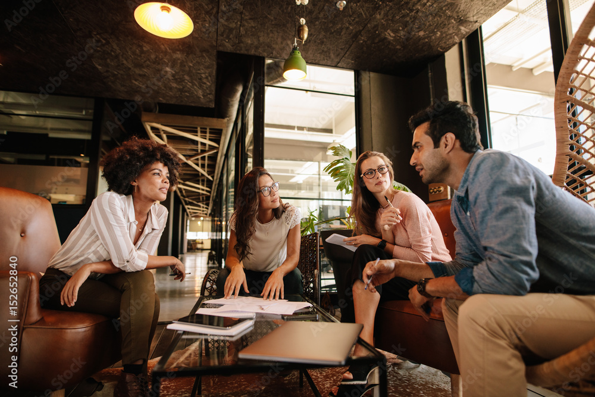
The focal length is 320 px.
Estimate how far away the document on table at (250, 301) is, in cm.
148.6
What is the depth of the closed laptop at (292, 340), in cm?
80.3
